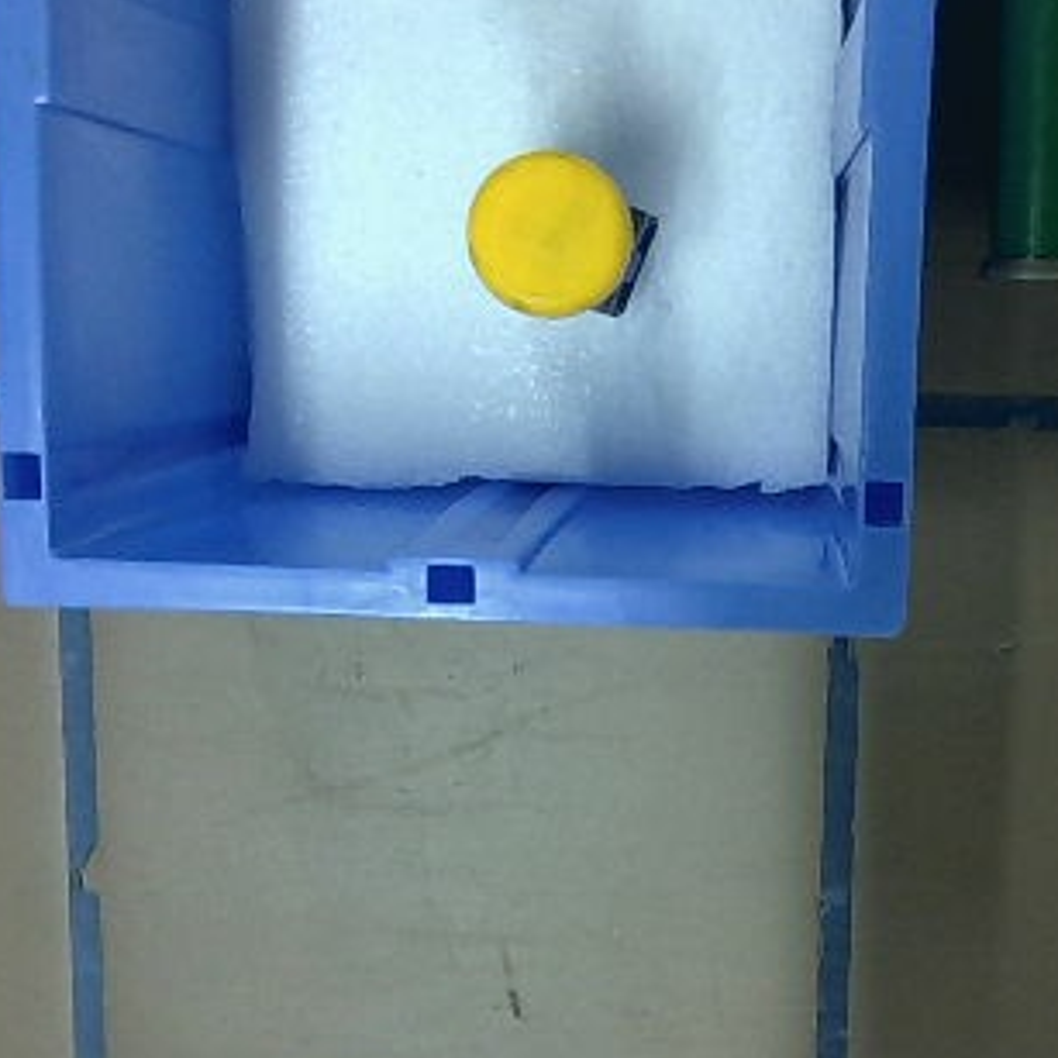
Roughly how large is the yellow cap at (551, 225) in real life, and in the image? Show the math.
Real span ≈ 3.7 cm
Edge pixels: (551, 153), (551, 315)
Apparent span = 315 - 153 = 162 px
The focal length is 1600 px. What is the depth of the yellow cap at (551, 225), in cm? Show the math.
Depth = focal length × real span / apparent span = 1600 × 3.7 / 162 = 36.5 cm
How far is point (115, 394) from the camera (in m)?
0.38
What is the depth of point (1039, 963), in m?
0.51
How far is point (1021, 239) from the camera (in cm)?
40.7
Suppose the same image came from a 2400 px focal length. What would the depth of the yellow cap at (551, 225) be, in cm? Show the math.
Depth = focal length × real span / apparent span = 2400 × 3.7 / 162 = 54.8 cm
